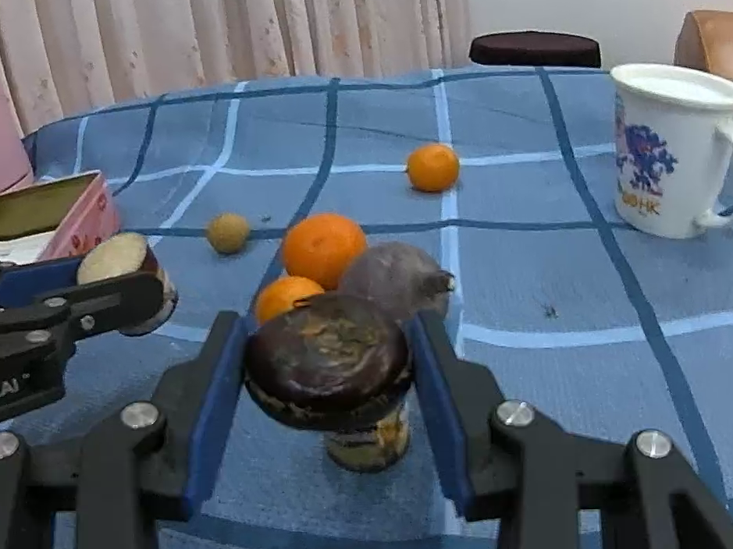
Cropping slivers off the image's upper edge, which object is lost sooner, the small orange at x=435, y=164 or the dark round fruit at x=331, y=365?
the small orange
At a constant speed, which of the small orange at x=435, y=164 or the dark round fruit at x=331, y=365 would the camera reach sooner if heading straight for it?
the dark round fruit
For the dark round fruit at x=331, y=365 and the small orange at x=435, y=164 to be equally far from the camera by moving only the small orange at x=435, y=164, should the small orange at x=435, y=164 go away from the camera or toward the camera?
toward the camera
